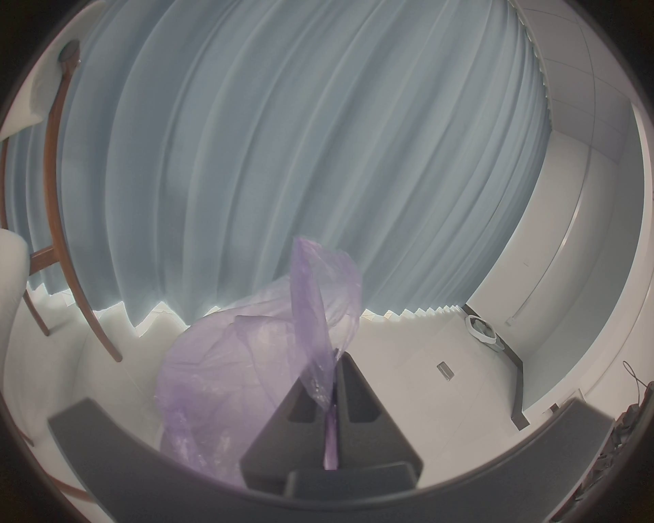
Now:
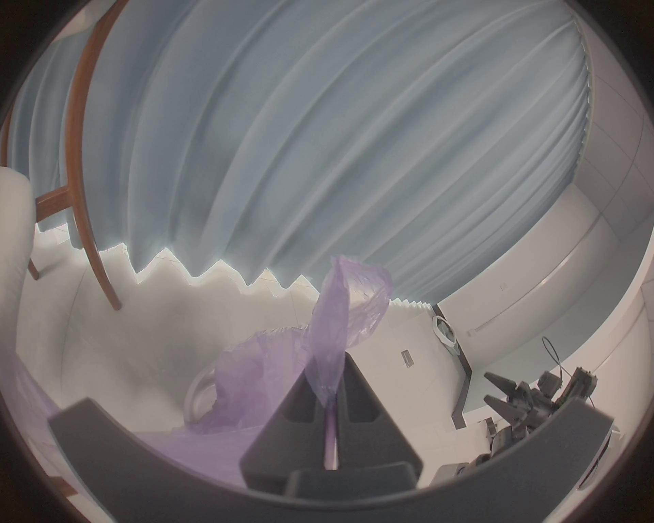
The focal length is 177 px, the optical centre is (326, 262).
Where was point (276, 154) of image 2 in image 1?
[233, 190]
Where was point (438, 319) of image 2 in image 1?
[471, 318]
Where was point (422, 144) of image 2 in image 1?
[371, 133]
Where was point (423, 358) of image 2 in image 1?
[464, 365]
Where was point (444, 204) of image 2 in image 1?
[428, 192]
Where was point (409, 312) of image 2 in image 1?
[438, 321]
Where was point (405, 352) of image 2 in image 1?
[441, 365]
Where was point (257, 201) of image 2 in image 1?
[230, 239]
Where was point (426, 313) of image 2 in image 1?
[457, 316]
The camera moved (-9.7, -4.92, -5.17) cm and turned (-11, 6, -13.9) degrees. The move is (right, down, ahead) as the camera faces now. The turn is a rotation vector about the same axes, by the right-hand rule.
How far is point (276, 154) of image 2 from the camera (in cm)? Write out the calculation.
Same point in image 1: (233, 190)
Lens distortion: too large to triangulate
Depth ≈ 40.1 cm
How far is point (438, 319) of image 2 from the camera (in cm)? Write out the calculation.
Same point in image 1: (471, 318)
Lens distortion: too large to triangulate
Depth ≈ 187.8 cm
